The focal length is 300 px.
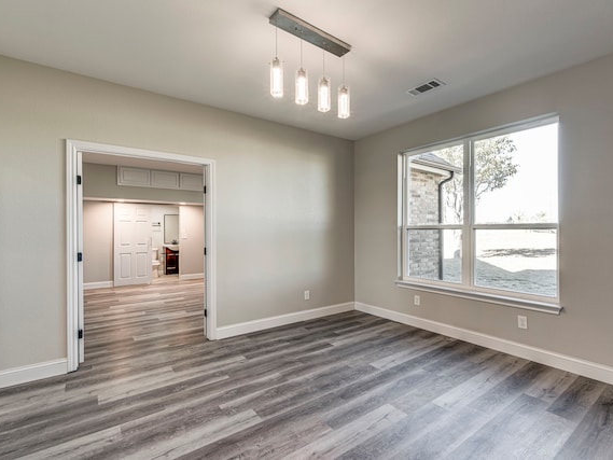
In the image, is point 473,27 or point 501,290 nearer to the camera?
point 473,27

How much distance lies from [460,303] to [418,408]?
1.75 metres

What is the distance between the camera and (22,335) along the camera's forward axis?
2.67 metres

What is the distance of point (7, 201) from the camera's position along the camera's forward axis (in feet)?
8.61

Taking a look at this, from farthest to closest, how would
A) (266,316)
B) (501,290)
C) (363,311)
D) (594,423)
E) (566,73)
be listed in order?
(363,311) → (266,316) → (501,290) → (566,73) → (594,423)

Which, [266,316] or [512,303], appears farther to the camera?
[266,316]

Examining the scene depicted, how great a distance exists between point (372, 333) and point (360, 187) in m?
2.29

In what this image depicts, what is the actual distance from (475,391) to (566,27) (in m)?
2.86

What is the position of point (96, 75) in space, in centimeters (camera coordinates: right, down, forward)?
(-201, -148, 294)

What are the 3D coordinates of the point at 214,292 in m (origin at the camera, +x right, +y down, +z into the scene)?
(-1.10, 0.75, 3.65)

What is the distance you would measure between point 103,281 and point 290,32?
721 cm

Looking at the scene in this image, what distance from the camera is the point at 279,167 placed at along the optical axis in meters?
4.19

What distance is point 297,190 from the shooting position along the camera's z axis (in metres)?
4.38

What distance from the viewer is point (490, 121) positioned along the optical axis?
10.6 feet

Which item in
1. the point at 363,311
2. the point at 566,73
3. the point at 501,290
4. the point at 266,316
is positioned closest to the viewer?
the point at 566,73

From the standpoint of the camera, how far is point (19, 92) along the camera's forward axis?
2669 mm

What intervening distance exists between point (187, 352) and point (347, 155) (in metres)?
3.61

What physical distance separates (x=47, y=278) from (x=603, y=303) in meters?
4.90

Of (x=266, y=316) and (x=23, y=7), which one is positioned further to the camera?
(x=266, y=316)

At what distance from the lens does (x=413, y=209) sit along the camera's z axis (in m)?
4.25

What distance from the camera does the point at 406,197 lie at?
169 inches

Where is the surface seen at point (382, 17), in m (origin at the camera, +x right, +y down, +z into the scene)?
(0.54, -1.50, 2.11)

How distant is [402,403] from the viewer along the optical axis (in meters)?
2.25
